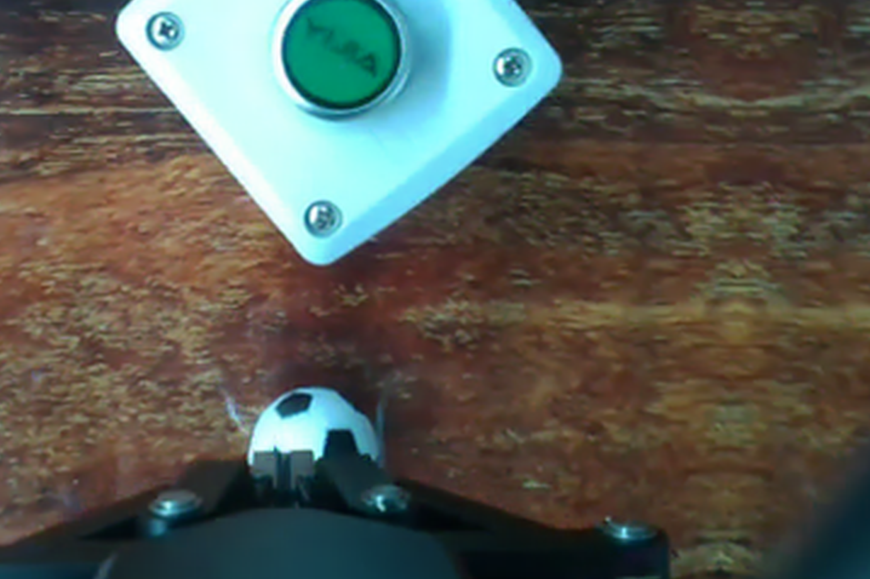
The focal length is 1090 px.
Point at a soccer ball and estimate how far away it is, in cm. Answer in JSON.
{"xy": [306, 413], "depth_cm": 29.1}
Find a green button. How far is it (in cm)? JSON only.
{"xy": [338, 49], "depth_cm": 21.8}
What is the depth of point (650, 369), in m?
0.316
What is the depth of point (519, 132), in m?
0.307
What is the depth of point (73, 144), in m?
0.307
